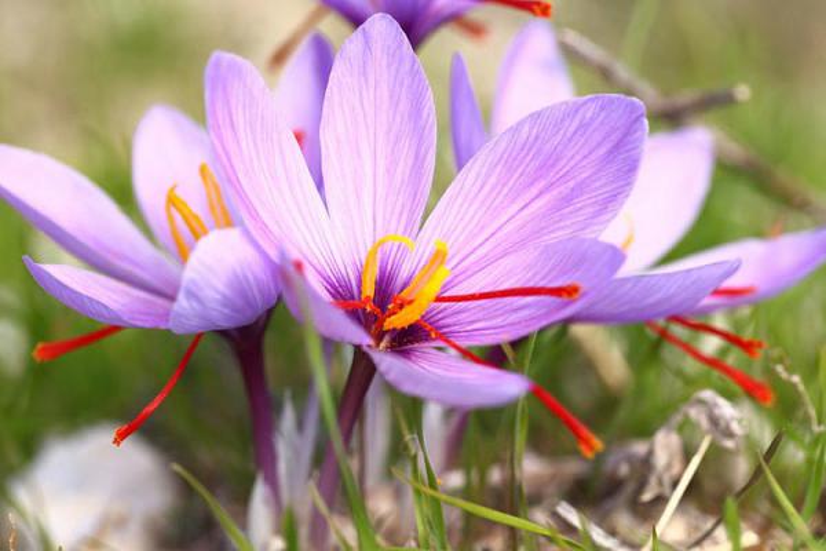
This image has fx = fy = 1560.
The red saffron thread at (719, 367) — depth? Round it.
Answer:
23 centimetres.
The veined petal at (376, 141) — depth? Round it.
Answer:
21 centimetres.
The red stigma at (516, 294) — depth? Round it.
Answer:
20 centimetres.
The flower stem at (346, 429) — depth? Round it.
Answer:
22 centimetres.
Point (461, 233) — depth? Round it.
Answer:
21 centimetres.
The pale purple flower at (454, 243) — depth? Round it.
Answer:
21 centimetres.
